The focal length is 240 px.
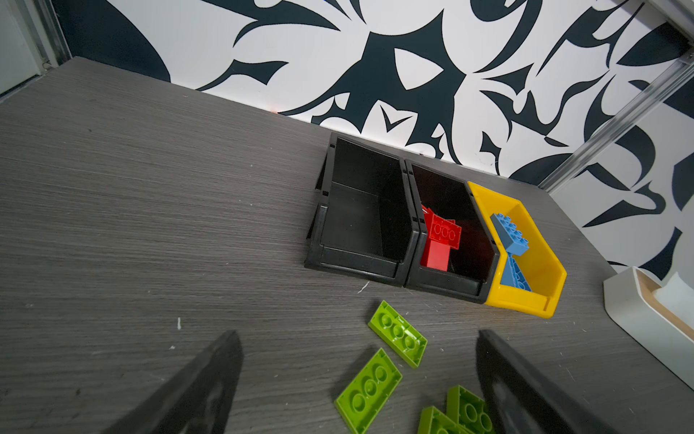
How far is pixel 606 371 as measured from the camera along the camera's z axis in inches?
14.36

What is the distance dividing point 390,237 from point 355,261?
7.8 centimetres

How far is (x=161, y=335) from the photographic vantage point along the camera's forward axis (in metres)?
0.204

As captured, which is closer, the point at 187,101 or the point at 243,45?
the point at 187,101

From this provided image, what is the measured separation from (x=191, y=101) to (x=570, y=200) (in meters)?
1.025

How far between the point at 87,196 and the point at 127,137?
10.0 cm

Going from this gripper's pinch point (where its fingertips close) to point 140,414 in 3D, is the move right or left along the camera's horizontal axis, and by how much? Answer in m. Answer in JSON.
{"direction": "left", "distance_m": 0.050}

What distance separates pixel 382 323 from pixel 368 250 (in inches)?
3.81

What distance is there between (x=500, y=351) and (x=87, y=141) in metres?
0.446

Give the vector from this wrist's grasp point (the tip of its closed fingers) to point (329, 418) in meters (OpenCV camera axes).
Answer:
(-0.022, 0.120, 0.116)

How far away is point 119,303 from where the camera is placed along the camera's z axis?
8.16 inches

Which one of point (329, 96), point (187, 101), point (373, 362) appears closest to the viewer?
point (373, 362)

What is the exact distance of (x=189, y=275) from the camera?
24.1 cm

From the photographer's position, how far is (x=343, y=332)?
26.0 cm

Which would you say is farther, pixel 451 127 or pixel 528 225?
pixel 451 127

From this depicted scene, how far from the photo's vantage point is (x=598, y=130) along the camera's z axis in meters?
0.694

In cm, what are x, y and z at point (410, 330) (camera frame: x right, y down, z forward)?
(6.2, 13.2, 27.9)

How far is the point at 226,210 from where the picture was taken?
0.302m

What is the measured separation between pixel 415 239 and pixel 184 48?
495 mm

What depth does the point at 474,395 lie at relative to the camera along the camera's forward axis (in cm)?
24.3

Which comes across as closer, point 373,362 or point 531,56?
point 373,362

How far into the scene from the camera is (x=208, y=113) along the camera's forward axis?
40.6 centimetres

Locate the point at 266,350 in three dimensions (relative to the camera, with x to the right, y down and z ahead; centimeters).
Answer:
(-8.3, 12.4, 22.5)

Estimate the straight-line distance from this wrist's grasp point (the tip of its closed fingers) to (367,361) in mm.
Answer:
185

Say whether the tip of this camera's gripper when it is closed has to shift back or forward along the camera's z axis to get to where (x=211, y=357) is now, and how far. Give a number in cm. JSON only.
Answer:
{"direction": "back", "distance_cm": 1.8}

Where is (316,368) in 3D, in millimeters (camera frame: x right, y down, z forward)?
(-38, 143, 231)

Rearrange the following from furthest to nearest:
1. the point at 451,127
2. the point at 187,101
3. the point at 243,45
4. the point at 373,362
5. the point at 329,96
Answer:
the point at 451,127, the point at 329,96, the point at 243,45, the point at 187,101, the point at 373,362
